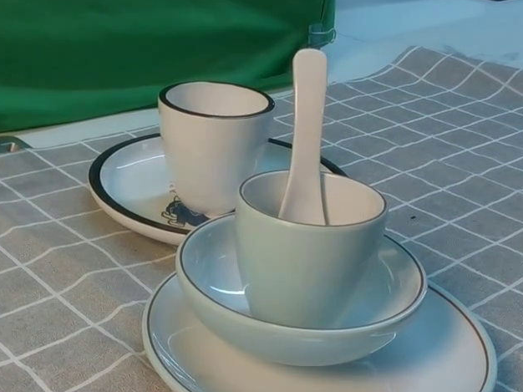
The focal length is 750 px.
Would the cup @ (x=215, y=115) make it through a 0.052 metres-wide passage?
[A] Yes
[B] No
B
